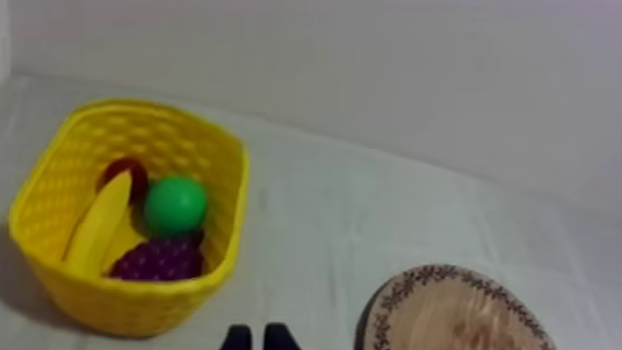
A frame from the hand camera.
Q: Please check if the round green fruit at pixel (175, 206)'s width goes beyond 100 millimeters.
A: no
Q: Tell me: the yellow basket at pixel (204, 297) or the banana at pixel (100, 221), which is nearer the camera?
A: The yellow basket, I think.
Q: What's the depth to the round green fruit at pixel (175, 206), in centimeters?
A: The depth is 43.7 centimeters.
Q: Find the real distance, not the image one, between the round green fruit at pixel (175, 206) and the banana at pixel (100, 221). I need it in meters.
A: Looks like 0.076 meters.
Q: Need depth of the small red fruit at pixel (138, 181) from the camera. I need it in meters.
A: Looks like 0.475 meters.
